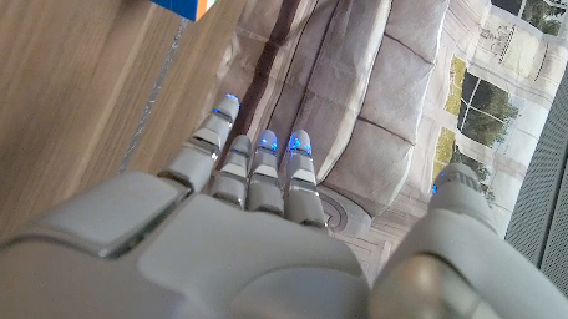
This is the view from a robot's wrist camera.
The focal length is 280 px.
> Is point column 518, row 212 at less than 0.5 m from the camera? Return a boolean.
false
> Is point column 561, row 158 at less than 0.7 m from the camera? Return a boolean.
false
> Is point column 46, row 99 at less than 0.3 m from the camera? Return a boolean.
true
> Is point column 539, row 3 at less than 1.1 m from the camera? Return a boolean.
true
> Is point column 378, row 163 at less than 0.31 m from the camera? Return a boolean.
false
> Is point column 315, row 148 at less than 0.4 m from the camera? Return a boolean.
false
